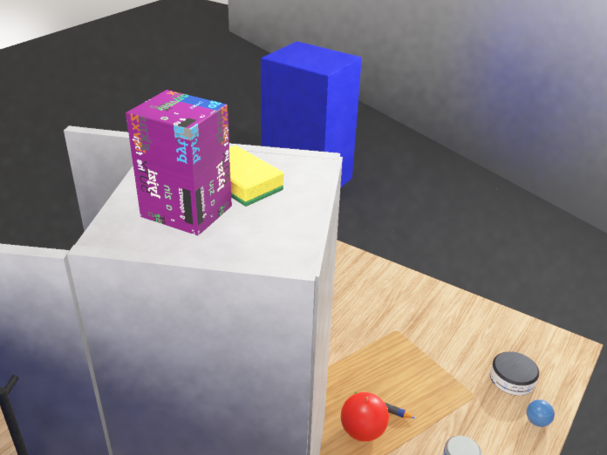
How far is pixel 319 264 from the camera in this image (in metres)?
0.65

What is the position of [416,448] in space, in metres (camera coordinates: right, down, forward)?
(0.190, 0.371, 1.089)

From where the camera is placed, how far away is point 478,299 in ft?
4.63

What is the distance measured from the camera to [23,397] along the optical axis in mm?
777

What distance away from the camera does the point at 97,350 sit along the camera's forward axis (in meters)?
0.72

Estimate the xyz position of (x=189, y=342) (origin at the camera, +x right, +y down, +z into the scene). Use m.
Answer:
(-0.122, 0.124, 0.697)

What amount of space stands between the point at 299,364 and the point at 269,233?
144 millimetres

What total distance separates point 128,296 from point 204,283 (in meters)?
0.09

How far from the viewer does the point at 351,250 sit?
5.082 ft

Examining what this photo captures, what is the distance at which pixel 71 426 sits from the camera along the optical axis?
79.8cm

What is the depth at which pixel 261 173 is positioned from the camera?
0.74 m

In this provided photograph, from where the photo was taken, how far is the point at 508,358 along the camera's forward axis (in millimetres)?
1219

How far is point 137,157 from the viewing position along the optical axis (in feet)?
2.18

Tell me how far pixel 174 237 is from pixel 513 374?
769 mm

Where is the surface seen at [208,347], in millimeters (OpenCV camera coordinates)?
(-101, 128, 697)
